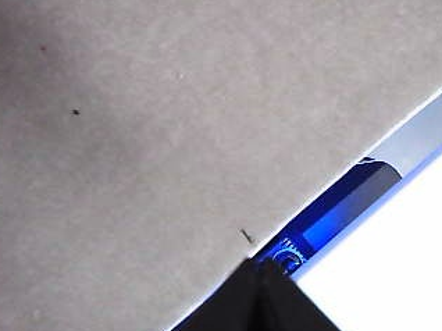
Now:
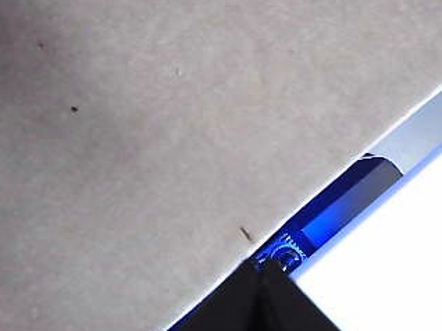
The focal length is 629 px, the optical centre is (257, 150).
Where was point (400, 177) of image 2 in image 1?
[400, 179]
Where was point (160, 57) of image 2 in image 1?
[161, 61]
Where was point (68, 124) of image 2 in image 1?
[70, 127]
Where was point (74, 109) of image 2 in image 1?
[75, 112]
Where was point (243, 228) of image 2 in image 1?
[244, 231]
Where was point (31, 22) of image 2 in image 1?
[33, 26]
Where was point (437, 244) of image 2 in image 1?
[437, 246]
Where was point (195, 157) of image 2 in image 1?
[196, 160]
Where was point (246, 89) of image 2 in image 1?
[247, 92]
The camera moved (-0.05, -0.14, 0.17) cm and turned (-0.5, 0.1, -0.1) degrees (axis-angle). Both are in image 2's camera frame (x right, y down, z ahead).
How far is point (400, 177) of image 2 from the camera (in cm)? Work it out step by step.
Match in image 1: (400, 179)
Lens distortion: small
Corrected for the turn = (400, 179) rotated by (0.5, -0.1, 0.1) degrees = (399, 174)
Shift in y = 174 - 177 = -3 px, too small to triangulate
Estimated depth ≈ 35.6 cm
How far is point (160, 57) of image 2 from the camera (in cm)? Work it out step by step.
Match in image 1: (161, 61)
Lens distortion: small
Corrected for the turn = (161, 61) rotated by (0.5, -0.1, 0.1) degrees = (160, 55)
Shift in y = 55 - 57 = -2 px, too small to triangulate
Estimated depth ≈ 33.0 cm
